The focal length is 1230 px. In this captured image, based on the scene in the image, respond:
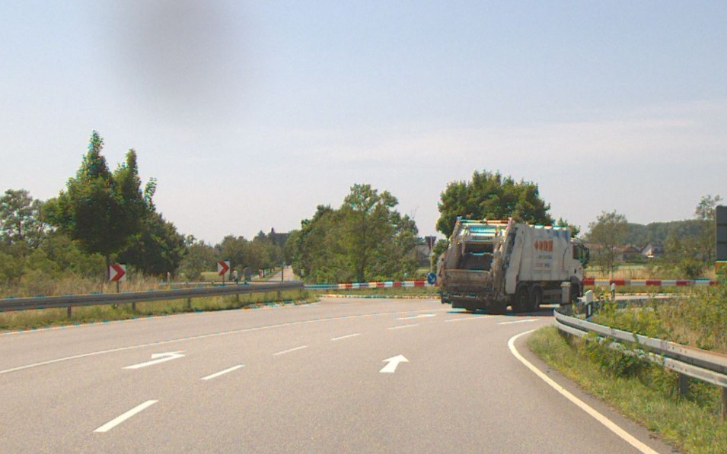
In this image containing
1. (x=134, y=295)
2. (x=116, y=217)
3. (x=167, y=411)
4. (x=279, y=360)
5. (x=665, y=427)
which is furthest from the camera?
(x=116, y=217)

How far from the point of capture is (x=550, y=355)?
75.9 ft

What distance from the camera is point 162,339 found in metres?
28.4

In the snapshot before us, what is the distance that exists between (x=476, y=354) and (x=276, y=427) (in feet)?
41.0

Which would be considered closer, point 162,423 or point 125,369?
point 162,423

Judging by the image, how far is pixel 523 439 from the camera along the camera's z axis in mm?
11576

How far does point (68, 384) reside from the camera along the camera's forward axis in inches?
672

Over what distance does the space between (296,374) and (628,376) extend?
499cm

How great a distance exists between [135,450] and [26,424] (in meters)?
2.29

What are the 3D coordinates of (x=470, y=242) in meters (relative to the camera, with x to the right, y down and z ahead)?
(4.26, 0.61, 48.79)

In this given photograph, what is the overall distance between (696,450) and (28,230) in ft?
241

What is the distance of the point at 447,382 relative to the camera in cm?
1760

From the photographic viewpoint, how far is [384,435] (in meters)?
11.7

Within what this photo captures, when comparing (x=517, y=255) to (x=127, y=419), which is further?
(x=517, y=255)

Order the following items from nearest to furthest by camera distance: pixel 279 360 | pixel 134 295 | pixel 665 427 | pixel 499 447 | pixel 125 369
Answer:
pixel 499 447 < pixel 665 427 < pixel 125 369 < pixel 279 360 < pixel 134 295

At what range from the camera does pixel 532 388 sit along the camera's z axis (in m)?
17.0

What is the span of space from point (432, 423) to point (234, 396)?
3469mm

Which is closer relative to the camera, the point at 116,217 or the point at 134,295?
the point at 134,295

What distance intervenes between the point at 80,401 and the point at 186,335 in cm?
1546

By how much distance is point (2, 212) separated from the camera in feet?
260

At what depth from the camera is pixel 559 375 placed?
1916 centimetres

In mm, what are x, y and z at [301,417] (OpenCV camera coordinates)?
(-669, 1951, 13126)

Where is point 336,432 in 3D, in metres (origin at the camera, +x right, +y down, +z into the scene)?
(-0.27, 1.94, 12.14)
